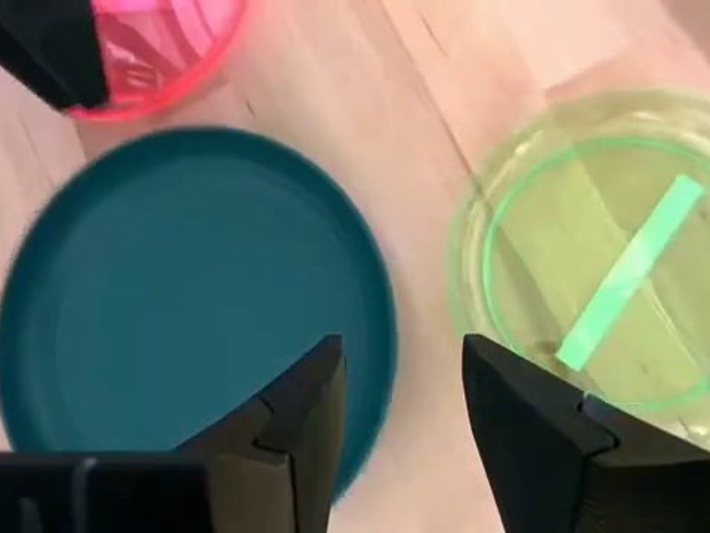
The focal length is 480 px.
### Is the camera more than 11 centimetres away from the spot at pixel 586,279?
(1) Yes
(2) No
1

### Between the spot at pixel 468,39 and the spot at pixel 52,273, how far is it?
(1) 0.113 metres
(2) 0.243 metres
2

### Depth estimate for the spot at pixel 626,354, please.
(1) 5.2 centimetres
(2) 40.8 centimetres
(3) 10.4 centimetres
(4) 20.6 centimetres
4

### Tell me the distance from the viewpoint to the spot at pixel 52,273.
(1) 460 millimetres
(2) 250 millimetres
2

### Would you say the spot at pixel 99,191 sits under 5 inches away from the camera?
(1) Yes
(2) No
2

